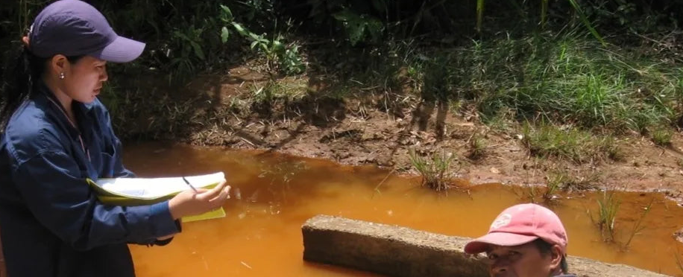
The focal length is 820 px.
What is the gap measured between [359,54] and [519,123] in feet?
5.17

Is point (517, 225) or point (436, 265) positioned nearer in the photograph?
point (517, 225)

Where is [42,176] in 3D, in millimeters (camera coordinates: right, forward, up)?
(-661, 1772, -83)

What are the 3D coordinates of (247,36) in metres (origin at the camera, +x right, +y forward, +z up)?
(-0.77, 6.70, 0.85)

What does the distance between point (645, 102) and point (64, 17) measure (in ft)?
15.9

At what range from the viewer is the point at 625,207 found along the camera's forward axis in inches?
189

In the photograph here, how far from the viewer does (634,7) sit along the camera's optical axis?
711 centimetres

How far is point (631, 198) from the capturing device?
194 inches

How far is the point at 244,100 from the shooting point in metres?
6.15

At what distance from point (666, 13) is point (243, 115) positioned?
3.88 metres

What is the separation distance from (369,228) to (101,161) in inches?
82.3

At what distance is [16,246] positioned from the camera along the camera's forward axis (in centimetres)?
192

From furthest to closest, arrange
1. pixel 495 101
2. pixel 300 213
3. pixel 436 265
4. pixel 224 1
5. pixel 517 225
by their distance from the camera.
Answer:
pixel 224 1 → pixel 495 101 → pixel 300 213 → pixel 436 265 → pixel 517 225

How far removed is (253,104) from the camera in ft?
20.0

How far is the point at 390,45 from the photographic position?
6.64m

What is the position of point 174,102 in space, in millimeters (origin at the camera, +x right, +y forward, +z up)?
(-1274, 6179, 276)

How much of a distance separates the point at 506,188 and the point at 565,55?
5.32 feet

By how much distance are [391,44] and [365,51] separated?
0.75ft

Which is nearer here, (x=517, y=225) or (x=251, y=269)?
(x=517, y=225)

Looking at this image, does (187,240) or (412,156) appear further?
(412,156)

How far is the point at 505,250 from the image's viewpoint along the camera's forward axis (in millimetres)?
1843

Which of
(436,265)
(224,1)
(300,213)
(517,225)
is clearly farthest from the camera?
(224,1)

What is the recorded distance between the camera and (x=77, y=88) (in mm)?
1912
